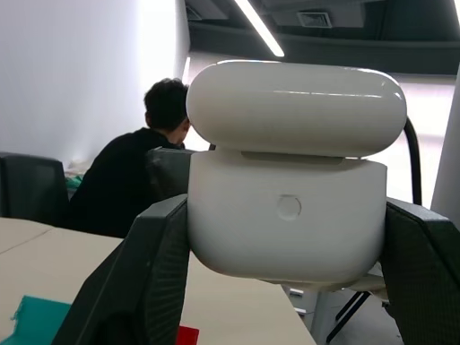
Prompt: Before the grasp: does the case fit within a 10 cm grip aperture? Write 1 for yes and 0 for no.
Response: 1

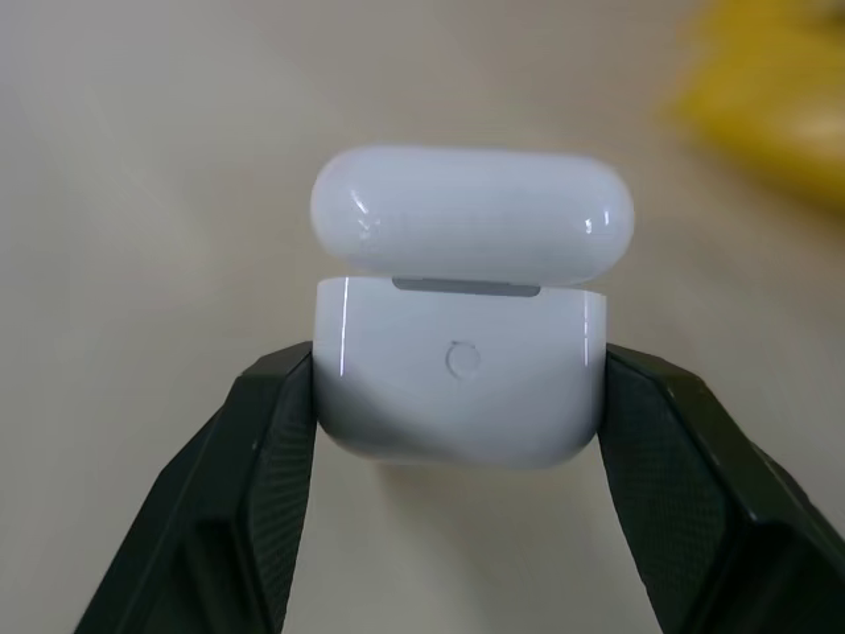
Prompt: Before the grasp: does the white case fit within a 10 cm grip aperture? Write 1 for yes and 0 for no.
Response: 1

